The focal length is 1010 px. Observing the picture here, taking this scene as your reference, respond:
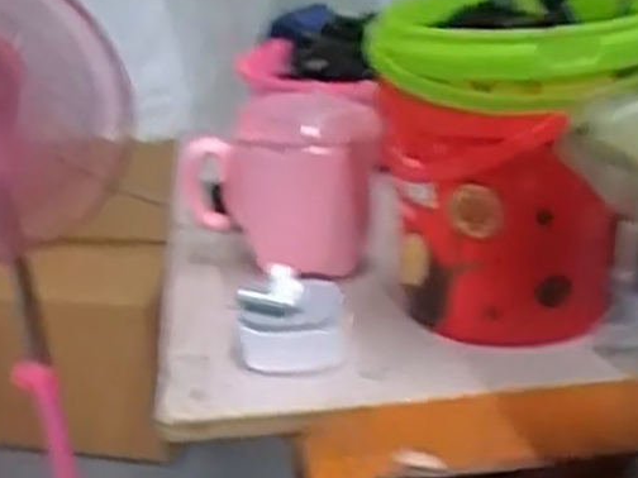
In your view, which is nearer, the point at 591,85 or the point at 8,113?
the point at 591,85

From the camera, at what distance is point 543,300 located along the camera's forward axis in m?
0.516

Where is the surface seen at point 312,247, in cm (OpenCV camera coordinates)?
(-0.5, 0.5, 63.6)

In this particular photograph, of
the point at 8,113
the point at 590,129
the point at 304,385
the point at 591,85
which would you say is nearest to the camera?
the point at 590,129

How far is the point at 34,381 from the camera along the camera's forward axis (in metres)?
1.258

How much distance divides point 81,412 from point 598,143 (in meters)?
1.408

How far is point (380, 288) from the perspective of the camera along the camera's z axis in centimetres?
56.8

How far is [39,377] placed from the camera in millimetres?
1253

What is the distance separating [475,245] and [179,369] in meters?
0.157

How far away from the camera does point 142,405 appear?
1546mm

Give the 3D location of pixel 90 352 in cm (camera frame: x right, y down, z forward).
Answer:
(-36.5, 18.0, 158.2)

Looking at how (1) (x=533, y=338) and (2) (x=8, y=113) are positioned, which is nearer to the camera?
(1) (x=533, y=338)

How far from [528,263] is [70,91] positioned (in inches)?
28.48

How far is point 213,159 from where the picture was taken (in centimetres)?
61.8

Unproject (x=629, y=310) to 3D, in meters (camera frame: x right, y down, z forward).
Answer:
(0.143, 0.033, 0.476)

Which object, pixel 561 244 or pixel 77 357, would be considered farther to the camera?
pixel 77 357

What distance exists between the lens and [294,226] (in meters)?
0.630

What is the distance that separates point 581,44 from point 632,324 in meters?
0.131

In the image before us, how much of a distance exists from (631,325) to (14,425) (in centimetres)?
139.7

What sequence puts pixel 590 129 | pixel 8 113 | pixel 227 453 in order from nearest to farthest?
pixel 590 129
pixel 8 113
pixel 227 453

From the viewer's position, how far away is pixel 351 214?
0.591 metres

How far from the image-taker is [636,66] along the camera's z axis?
0.452 metres

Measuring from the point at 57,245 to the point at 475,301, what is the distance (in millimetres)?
1180
